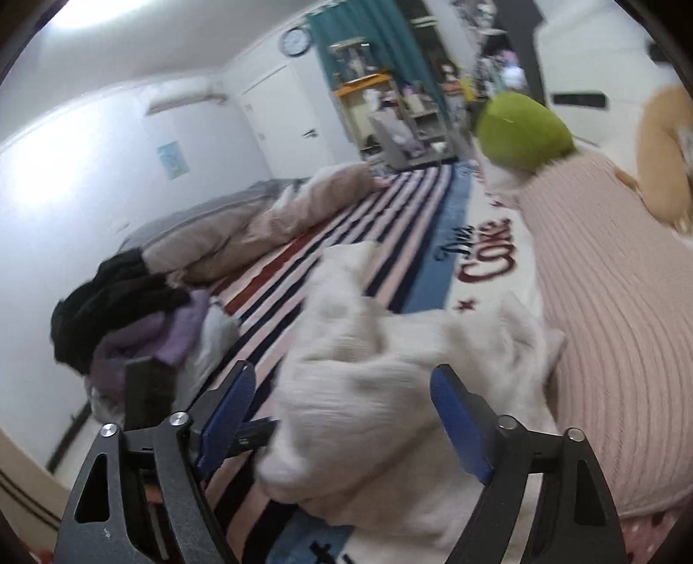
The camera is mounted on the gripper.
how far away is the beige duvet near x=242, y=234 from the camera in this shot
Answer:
830 mm.
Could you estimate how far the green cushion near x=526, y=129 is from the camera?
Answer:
486 mm.
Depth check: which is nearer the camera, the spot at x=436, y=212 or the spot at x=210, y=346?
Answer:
The spot at x=210, y=346.
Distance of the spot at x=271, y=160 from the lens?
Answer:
3547 mm.
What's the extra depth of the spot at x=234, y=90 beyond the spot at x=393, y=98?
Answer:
702 mm.
